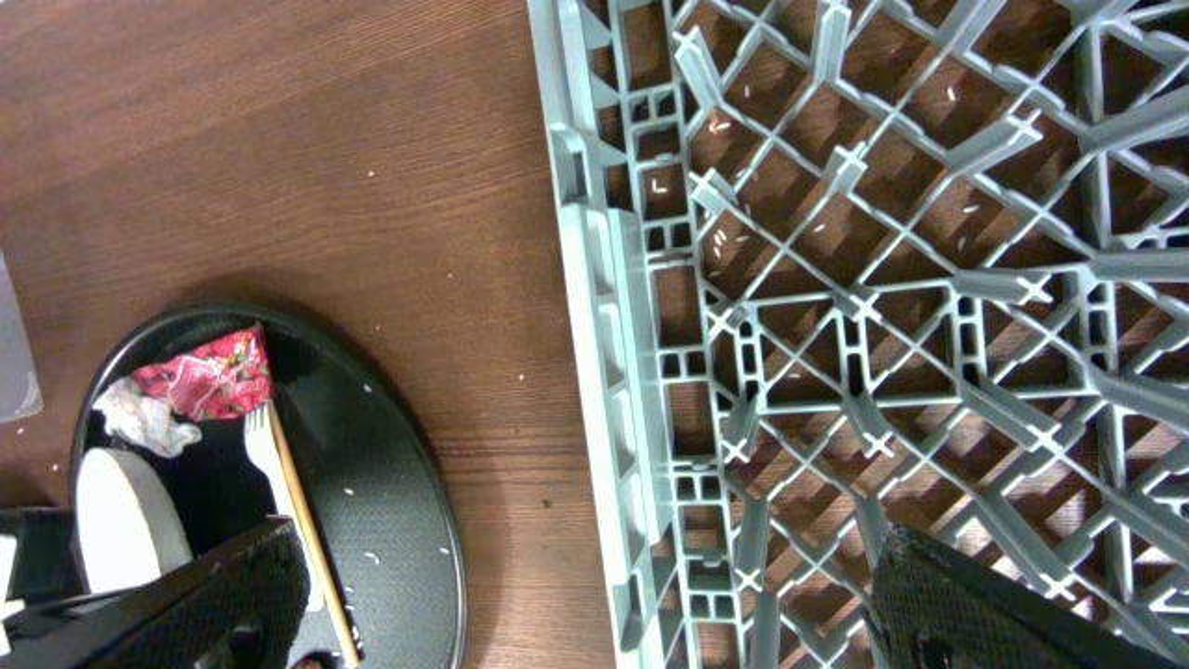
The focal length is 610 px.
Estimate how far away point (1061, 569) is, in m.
0.24
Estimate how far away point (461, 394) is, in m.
0.38
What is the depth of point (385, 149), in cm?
38.2
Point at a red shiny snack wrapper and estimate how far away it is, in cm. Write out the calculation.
Location: (212, 381)
Edges: (195, 349), (222, 418)
Apparent span = √((222 − 195)² + (418 − 349)²) = 74 px
Actual span ≈ 5.2 cm
Distance = focal length × actual span / apparent span = 610 × 5.2 / 74 = 42.9 cm
